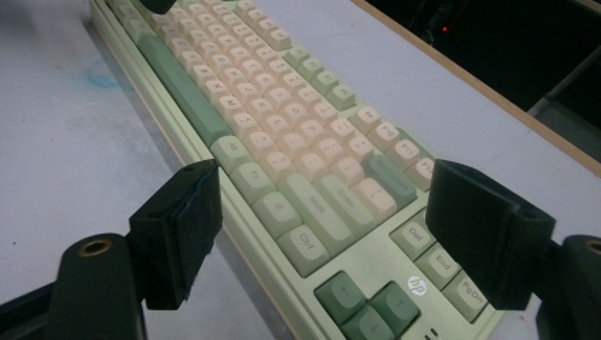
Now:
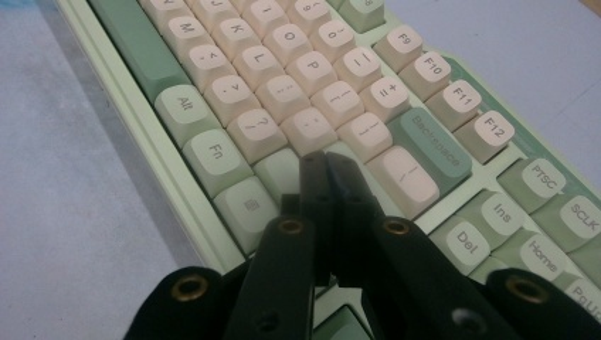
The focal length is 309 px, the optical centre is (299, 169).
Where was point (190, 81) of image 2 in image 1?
[233, 134]
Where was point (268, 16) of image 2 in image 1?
[281, 98]
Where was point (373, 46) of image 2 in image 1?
[349, 118]
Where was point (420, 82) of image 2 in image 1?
[380, 140]
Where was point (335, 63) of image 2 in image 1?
[325, 127]
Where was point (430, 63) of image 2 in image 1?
[386, 129]
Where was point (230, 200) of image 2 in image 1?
[265, 203]
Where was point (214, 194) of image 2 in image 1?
[253, 201]
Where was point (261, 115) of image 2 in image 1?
[281, 155]
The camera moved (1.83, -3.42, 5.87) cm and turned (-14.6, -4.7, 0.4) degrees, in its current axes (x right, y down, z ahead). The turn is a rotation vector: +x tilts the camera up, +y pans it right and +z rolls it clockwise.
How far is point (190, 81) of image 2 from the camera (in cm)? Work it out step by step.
Same point in image 1: (233, 134)
Lens distortion: small
Corrected for the turn = (233, 134) rotated by (14.6, 4.7, -0.4) degrees = (255, 52)
Disparity in x = 255 - 190 = 65 px
Pixels from centre = 255 - 299 = -44 px
Depth = (focal length * move right - pixels from centre * move ahead) / disparity = (309 * 1.83 - (-44) * 5.87) / 65 = (565.47 - (-258.28)) / 65 = 823.75 / 65 = 12.7 cm
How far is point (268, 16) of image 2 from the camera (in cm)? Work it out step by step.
Same point in image 1: (281, 98)
Lens distortion: small
Corrected for the turn = (281, 98) rotated by (14.6, 4.7, -0.4) degrees = (305, 8)
Disparity in x = 305 - 268 = 37 px
Pixels from centre = 305 - 299 = 6 px
Depth = (focal length * move right - pixels from centre * move ahead) / disparity = (309 * 1.83 - 6 * 5.87) / 37 = (565.47 - 35.22) / 37 = 530.25 / 37 = 14.3 cm
